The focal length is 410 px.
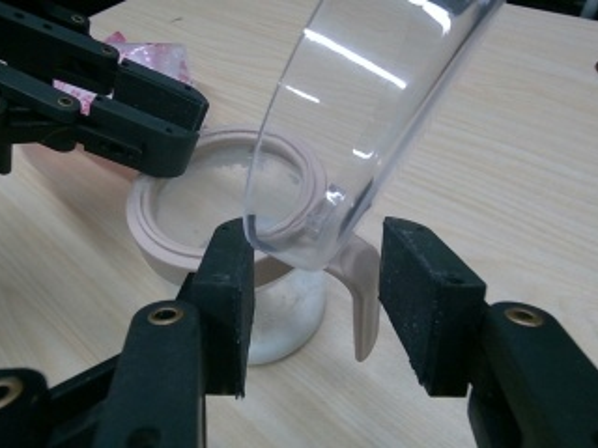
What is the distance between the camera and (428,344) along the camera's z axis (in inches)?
3.01

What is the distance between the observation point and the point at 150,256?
14.0cm

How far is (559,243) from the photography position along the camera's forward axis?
0.808 ft

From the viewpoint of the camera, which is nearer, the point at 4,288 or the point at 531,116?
the point at 4,288

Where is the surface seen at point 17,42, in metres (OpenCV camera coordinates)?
(-0.121, -0.079, 0.169)

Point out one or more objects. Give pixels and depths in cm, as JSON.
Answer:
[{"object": "lid", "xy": [365, 120], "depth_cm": 7.5}]

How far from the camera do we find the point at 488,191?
27.6 centimetres

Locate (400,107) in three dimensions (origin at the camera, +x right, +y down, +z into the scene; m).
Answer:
(0.018, -0.021, 0.074)

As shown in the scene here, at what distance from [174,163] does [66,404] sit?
0.113 m

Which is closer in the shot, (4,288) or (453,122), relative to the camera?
(4,288)

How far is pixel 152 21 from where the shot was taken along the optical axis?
481 millimetres

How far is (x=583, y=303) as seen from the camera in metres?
0.221

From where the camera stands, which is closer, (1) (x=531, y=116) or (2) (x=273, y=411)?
(2) (x=273, y=411)

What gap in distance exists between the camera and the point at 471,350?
0.075m

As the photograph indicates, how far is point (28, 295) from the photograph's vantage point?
0.241 meters

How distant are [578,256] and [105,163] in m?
0.332

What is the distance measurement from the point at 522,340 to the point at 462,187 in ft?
0.768

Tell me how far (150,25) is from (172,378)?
519 mm
